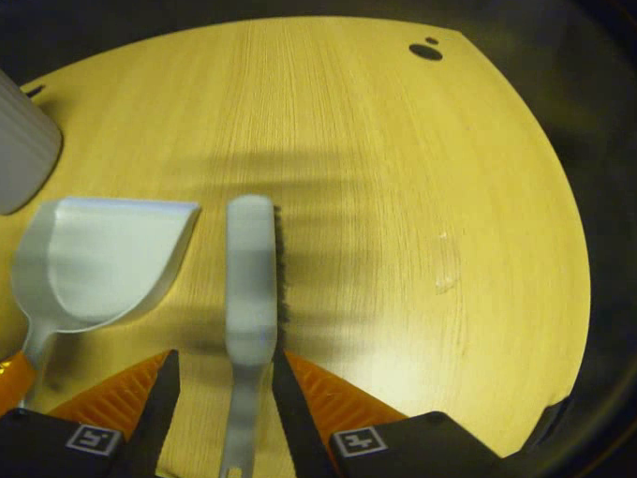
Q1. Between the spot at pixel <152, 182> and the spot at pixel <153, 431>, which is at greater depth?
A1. The spot at pixel <152, 182>

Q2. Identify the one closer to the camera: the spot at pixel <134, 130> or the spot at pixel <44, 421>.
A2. The spot at pixel <44, 421>

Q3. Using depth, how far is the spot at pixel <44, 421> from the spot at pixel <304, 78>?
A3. 34.9 cm

